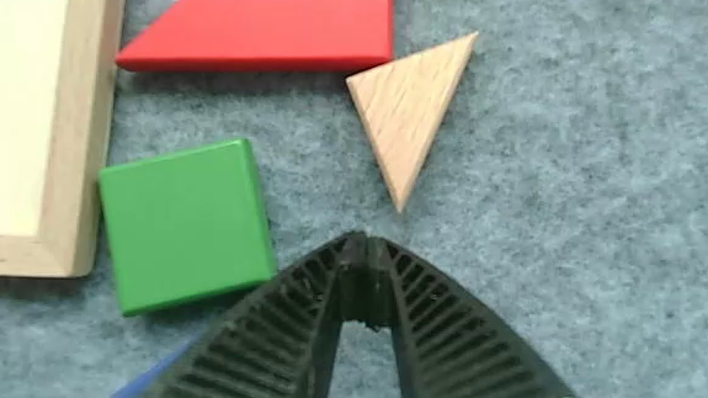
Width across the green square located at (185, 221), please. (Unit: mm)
36 millimeters
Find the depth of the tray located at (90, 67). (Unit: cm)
13.4 centimeters
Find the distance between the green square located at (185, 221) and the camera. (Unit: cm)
12.8 centimeters
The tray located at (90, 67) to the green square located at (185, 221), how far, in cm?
4.4 centimeters
